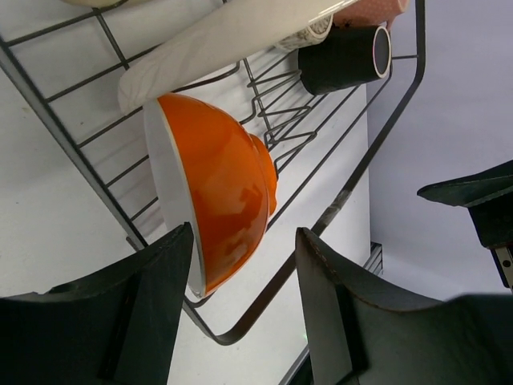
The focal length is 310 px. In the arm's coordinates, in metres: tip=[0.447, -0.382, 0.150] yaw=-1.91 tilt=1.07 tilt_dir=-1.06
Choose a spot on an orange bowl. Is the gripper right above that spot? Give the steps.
Orange bowl: at (212, 168)
Where the gripper would land: (242, 231)
Error right in the image ~ -0.014 m
Error up in the image ~ 0.030 m
Image right, in the arm's axes = (cos(yaw), sin(yaw)) = (cos(-1.91), sin(-1.91)) = (-0.333, -0.943)
Image up, in the arm's axes = (-sin(yaw), cos(yaw)) = (0.943, -0.333)
Move = error right * image right + error up * image up = -0.014 * (-0.333, -0.943) + 0.030 * (0.943, -0.333) = (0.033, 0.003) m
New position = tip + move = (0.447, -0.382) + (0.033, 0.003) = (0.480, -0.379) m
Distance to move = sqrt(0.033**2 + 0.003**2) = 0.033 m
Lined up (within 0.02 m)? 0.033 >= 0.02, so no
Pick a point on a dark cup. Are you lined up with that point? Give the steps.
Dark cup: at (353, 56)
Where the gripper would land: (242, 231)
Error right in the image ~ 0.201 m
Error up in the image ~ 0.126 m
Image right, in the arm's axes = (cos(yaw), sin(yaw)) = (cos(-1.91), sin(-1.91)) = (-0.333, -0.943)
Image up, in the arm's axes = (-sin(yaw), cos(yaw)) = (0.943, -0.333)
Move = error right * image right + error up * image up = 0.201 * (-0.333, -0.943) + 0.126 * (0.943, -0.333) = (0.052, -0.232) m
New position = tip + move = (0.447, -0.382) + (0.052, -0.232) = (0.499, -0.614) m
Distance to move = sqrt(0.052**2 + (-0.232)**2) = 0.238 m
Lined up (within 0.02 m)? 0.238 >= 0.02, so no
